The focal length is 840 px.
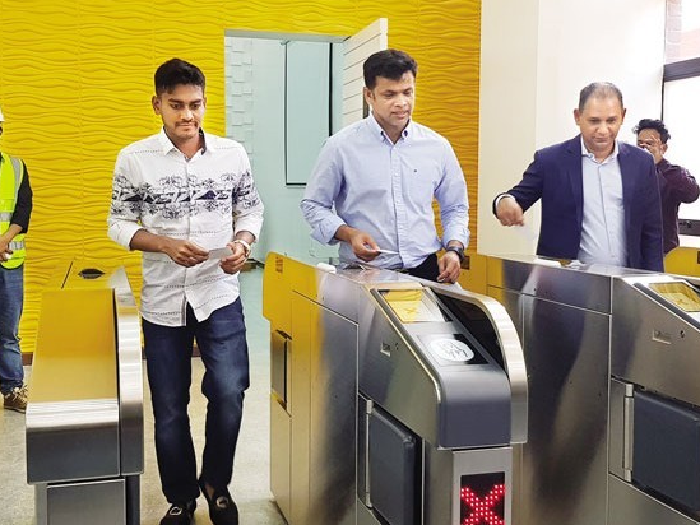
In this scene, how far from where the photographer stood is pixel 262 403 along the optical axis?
4.62 meters

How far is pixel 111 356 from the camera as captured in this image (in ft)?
6.35

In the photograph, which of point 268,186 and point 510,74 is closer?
point 510,74

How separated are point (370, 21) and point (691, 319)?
4.51 meters

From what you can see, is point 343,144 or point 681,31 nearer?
point 343,144

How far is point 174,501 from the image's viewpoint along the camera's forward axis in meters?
2.80

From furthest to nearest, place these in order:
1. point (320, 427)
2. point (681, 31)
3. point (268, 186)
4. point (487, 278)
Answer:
point (268, 186)
point (681, 31)
point (487, 278)
point (320, 427)

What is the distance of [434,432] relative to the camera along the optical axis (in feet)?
5.48

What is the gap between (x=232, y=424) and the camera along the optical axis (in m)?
2.75

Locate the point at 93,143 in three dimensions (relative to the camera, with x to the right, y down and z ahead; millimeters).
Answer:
(-1731, -806, 5683)

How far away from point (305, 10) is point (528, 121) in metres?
1.81

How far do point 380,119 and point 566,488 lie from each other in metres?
1.33

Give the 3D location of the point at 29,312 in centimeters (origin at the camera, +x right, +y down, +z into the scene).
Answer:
(-215, 34, 568)

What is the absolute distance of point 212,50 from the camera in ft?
19.0

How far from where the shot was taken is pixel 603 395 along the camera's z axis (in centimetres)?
238

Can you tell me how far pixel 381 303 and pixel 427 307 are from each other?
109 mm

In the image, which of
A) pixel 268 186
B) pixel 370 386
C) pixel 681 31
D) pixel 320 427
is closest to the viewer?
pixel 370 386

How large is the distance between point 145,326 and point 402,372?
3.89ft

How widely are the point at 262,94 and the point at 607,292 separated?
7.23m

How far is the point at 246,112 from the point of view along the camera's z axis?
29.3ft

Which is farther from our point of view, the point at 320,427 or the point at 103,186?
the point at 103,186

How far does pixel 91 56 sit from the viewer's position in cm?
565

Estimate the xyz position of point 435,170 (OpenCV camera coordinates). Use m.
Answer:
(0.30, -0.32, 2.89)
